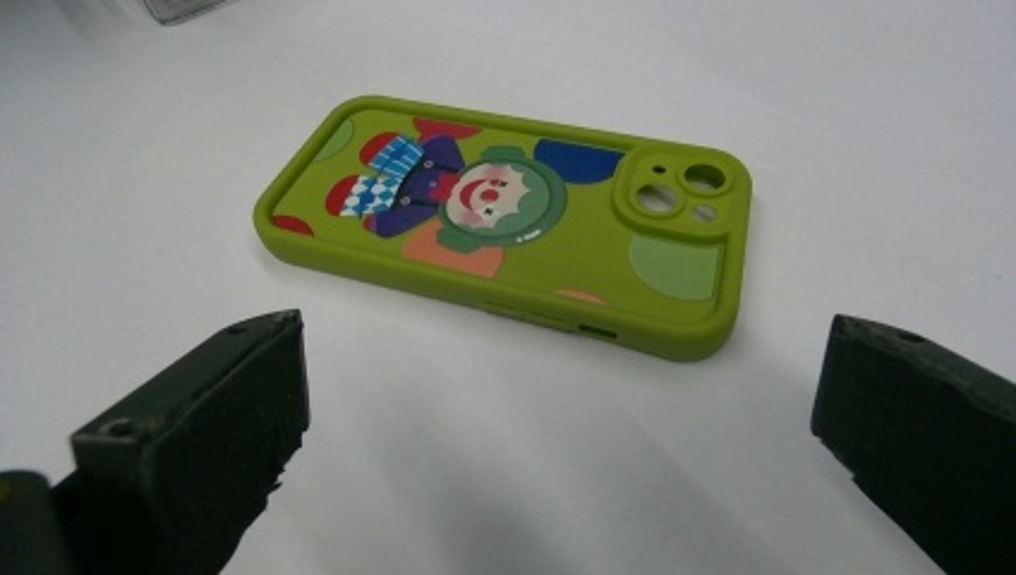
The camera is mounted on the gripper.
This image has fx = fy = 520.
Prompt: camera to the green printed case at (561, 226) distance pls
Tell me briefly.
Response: The camera sees the green printed case at (561, 226) at a depth of 15.8cm.

